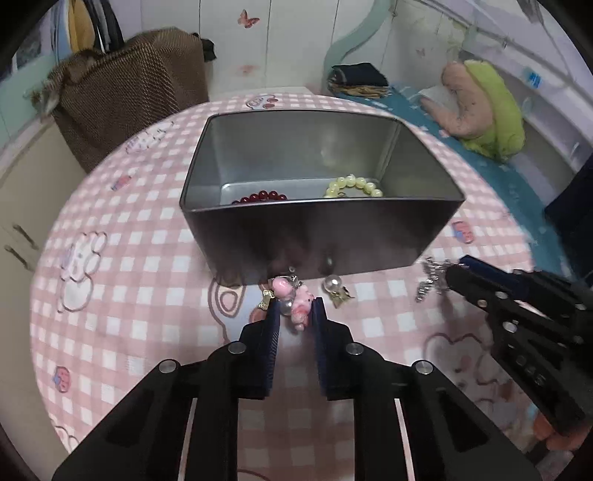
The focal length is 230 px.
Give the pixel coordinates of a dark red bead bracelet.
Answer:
(262, 197)

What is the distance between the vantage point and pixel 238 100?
304mm

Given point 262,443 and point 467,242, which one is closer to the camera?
point 262,443

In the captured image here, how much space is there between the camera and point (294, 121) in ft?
0.475

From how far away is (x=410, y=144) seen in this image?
0.470ft

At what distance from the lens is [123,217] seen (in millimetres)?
161

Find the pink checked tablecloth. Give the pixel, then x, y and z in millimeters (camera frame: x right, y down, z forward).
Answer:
[141,259], at (-116, 9, 141)

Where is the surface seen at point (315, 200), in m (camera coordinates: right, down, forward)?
(0.007, -0.018, 0.087)

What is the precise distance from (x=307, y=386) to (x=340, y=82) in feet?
4.673

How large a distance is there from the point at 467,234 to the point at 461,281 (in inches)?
3.49

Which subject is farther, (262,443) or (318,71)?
(318,71)

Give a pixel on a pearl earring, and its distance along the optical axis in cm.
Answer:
(332,285), 14.0 cm

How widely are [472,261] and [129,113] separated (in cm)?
87.8

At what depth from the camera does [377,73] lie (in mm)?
1030

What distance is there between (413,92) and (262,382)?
182.1 cm

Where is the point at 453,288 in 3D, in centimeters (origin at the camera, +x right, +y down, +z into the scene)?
(10.7, 2.7, 12.9)

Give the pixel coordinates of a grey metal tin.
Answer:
(322, 201)

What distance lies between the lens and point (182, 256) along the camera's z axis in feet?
0.478

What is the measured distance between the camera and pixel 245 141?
15.2cm

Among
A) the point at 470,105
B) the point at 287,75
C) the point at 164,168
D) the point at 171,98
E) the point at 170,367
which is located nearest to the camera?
the point at 170,367

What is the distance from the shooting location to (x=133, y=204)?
0.171 meters

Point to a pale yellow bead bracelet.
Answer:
(355,182)
